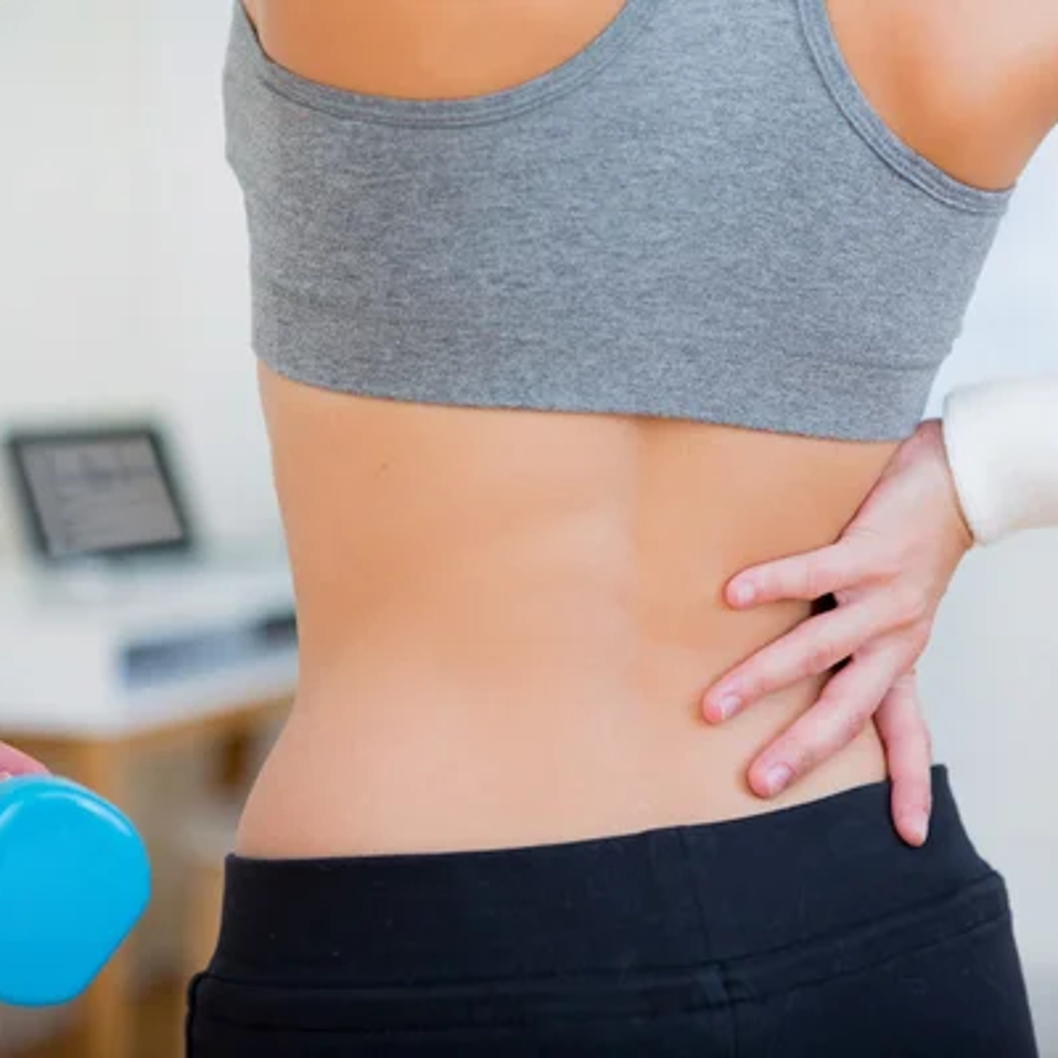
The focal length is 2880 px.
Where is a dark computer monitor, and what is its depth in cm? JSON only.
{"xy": [99, 493], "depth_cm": 294.9}
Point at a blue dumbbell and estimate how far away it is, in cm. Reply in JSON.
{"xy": [27, 882], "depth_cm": 97.3}
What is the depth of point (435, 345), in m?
0.98
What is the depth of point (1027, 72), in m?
0.98
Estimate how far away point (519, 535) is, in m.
1.00
